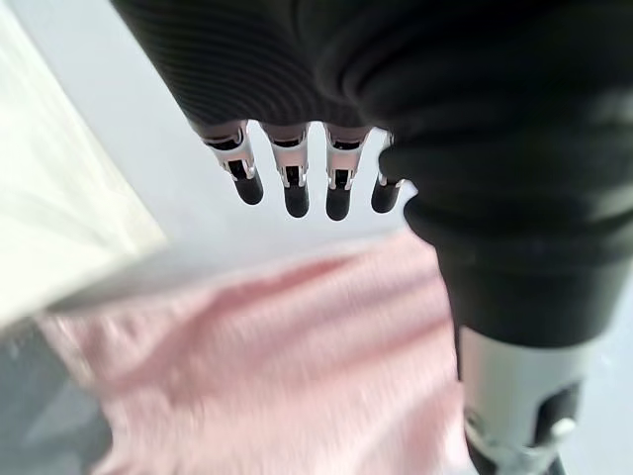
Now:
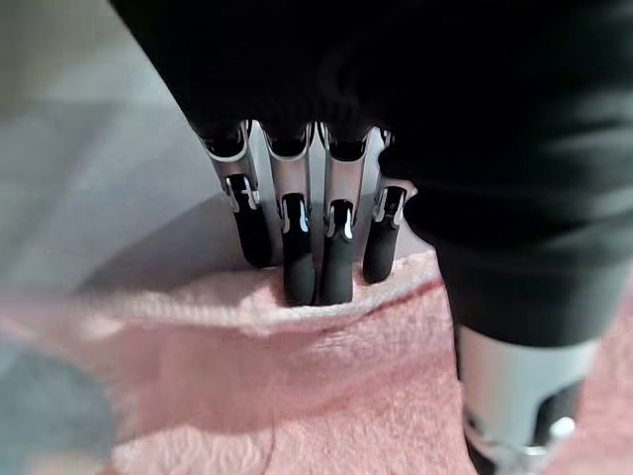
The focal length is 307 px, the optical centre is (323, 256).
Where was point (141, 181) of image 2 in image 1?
[140, 282]
